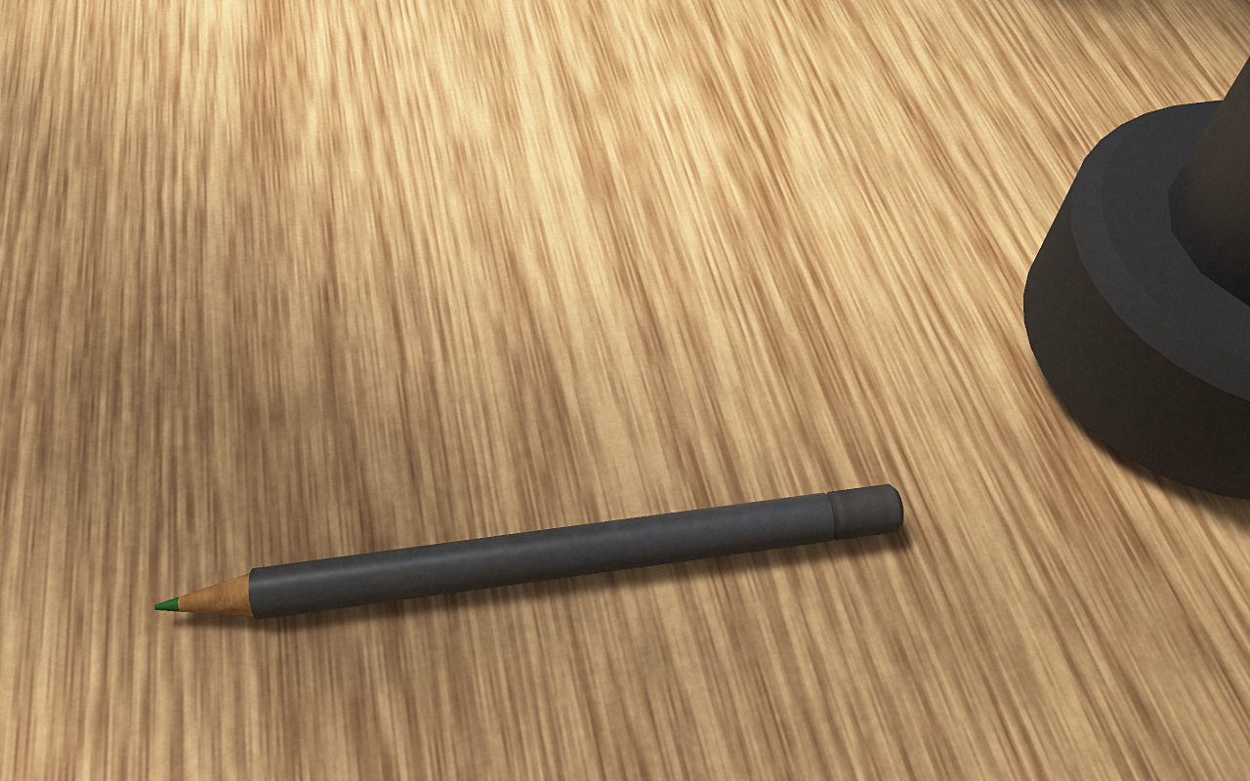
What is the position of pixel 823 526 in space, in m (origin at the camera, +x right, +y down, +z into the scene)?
(0.034, 0.024, 0.185)

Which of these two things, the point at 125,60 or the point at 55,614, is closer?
the point at 55,614

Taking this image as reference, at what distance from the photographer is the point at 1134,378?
184 mm

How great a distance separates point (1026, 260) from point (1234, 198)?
59 millimetres

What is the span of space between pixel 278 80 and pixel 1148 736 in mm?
229

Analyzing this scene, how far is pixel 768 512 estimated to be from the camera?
0.608 ft

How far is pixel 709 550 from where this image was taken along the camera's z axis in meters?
0.184

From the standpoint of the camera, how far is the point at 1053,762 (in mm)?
171

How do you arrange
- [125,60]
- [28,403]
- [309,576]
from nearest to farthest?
[309,576] → [28,403] → [125,60]

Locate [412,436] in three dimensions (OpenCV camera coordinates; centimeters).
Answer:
(-4.0, 0.9, 20.3)

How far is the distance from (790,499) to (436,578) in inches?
2.46

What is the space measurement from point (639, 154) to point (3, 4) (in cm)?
17.0

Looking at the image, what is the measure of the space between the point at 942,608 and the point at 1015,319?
0.067 meters

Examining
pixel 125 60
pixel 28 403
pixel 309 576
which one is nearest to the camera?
pixel 309 576

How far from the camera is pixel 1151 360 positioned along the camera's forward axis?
17.9 centimetres

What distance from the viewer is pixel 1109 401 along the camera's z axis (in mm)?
192

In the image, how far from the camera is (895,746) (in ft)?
0.564

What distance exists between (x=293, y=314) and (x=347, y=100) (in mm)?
64

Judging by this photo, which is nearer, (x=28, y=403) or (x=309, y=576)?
(x=309, y=576)

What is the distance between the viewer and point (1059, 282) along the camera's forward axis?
197 millimetres

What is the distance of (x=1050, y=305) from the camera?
0.201 meters

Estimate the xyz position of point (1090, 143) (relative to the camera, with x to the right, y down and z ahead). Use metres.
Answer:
(0.108, -0.057, 0.247)
